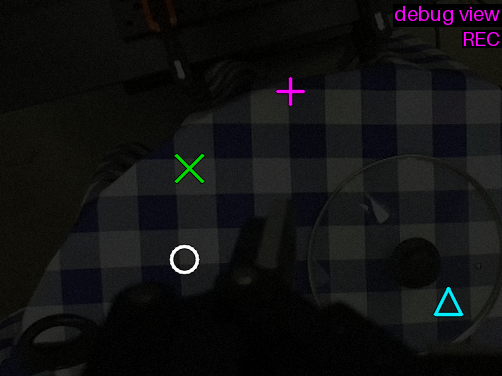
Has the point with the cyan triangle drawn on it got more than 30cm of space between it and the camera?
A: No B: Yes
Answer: B: Yes
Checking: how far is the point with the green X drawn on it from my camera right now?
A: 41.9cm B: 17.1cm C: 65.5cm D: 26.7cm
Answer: C: 65.5cm
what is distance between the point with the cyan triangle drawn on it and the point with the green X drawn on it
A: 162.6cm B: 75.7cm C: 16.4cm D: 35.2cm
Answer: D: 35.2cm
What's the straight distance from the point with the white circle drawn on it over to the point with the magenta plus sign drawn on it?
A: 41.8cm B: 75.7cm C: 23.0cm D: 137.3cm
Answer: C: 23.0cm
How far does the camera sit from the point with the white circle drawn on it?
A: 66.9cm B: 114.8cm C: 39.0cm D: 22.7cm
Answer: A: 66.9cm
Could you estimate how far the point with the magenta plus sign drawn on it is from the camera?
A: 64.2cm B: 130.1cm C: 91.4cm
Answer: A: 64.2cm
